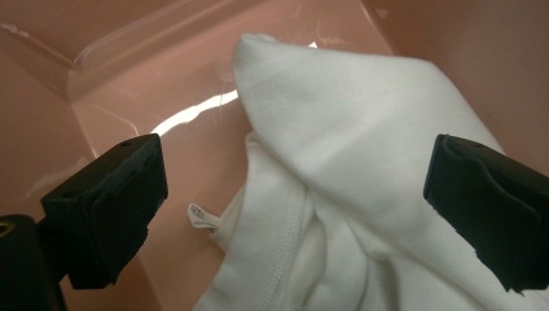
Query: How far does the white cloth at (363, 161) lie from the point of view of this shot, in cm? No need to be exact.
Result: 13 centimeters
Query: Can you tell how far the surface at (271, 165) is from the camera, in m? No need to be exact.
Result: 0.14 meters
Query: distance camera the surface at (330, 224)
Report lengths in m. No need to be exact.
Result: 0.14 meters
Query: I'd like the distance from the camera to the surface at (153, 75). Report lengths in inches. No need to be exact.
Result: 7 inches
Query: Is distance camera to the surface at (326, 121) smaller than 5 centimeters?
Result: No
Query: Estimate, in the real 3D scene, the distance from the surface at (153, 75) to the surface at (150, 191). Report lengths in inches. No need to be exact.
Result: 4 inches
